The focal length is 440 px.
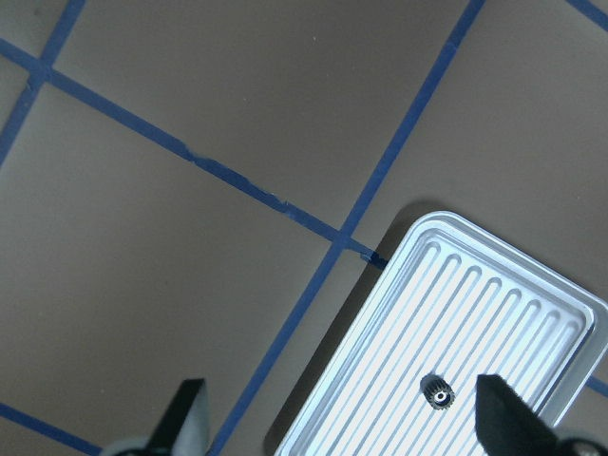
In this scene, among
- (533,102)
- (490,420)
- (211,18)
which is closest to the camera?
(490,420)

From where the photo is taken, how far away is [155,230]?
0.320 m

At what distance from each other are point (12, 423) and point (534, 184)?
43.7cm

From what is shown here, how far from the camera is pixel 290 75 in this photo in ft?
1.021

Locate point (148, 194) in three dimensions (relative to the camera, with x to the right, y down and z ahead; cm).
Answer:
(-11.2, -2.4, 31.5)

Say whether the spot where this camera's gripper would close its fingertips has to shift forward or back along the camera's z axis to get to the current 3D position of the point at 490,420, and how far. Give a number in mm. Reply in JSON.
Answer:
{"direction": "back", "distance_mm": 27}

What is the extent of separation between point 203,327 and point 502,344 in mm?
236

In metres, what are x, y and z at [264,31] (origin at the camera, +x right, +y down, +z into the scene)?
(-0.029, -0.136, 0.305)

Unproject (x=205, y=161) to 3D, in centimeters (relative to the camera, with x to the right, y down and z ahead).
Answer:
(-7.1, -4.8, 31.5)

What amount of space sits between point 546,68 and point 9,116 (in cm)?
38.3

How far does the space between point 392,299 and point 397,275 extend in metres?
0.020

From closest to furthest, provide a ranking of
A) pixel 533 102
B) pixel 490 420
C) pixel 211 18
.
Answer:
1. pixel 490 420
2. pixel 211 18
3. pixel 533 102

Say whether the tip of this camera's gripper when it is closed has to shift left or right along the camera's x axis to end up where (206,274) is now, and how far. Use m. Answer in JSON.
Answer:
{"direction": "left", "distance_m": 0.085}

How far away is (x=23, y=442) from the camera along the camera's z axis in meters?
0.335

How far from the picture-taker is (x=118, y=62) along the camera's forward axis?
0.987 feet

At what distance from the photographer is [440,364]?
0.353 meters

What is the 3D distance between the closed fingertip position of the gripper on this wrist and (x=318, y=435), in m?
0.221

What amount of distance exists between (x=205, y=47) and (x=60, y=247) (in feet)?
0.576

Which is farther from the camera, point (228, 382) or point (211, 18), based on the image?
point (228, 382)

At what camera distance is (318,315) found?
339 mm

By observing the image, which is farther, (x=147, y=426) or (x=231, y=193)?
(x=147, y=426)

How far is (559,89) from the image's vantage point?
0.328m

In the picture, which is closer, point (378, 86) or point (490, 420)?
point (490, 420)

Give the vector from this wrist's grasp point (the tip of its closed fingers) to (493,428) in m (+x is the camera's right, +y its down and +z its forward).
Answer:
(0.044, 0.002, -0.029)

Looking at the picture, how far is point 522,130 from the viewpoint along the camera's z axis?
0.331 metres

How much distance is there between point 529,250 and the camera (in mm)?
346

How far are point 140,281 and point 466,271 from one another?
24.7cm
